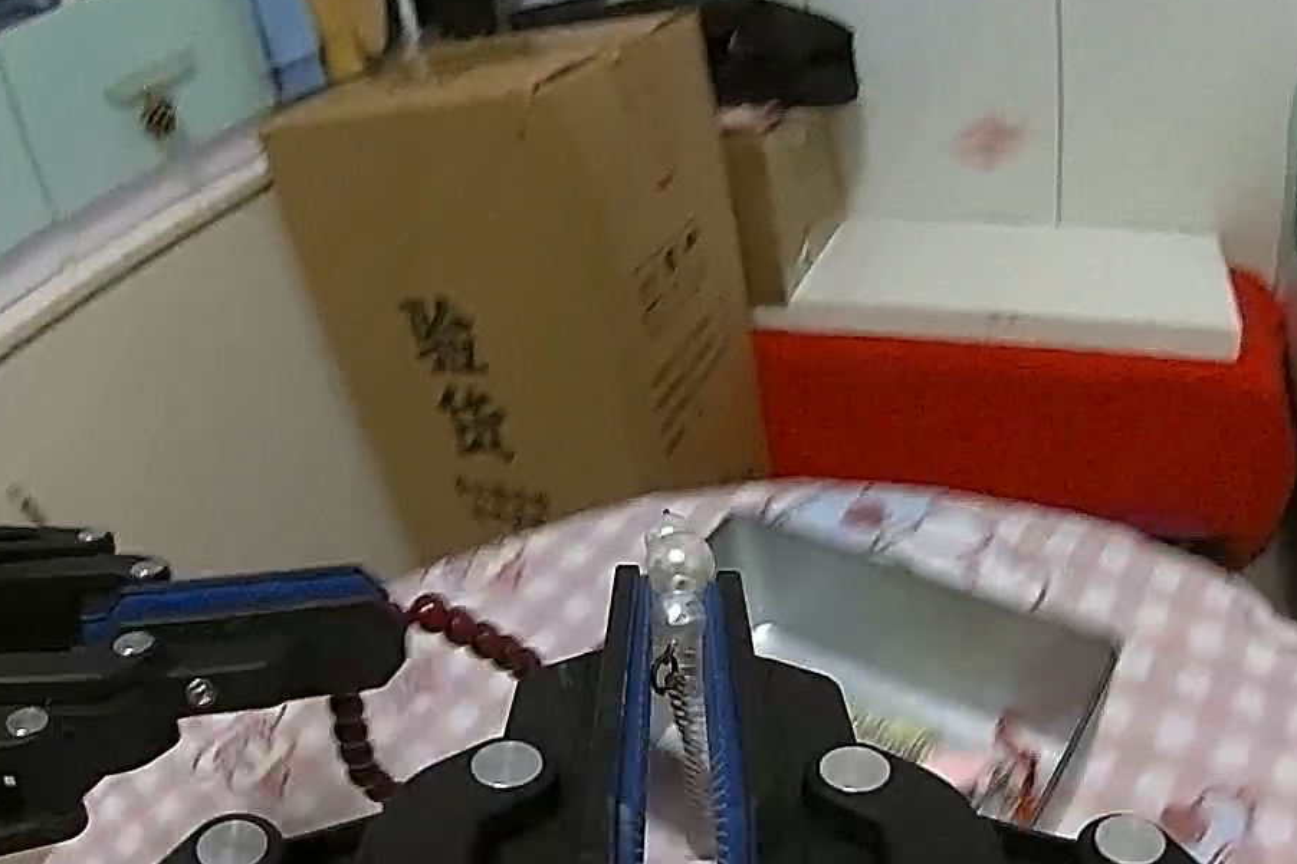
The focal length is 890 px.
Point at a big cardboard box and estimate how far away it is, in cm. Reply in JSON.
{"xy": [509, 214], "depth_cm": 83.3}
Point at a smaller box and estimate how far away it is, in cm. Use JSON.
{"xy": [781, 155], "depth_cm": 116.3}
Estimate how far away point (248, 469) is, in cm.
101.2
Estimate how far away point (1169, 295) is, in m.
1.060
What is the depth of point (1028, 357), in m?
1.072
